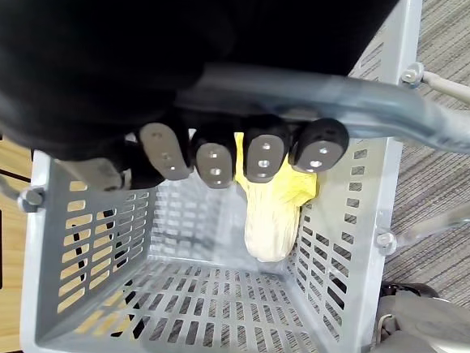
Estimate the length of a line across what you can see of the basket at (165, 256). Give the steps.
Actual size ≈ 24.9 cm
Endpoints: (26, 256), (382, 256)
Size in pixels = 382 − 26 = 356 px
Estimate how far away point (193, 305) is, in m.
0.256
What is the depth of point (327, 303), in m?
0.218
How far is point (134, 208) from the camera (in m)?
0.303
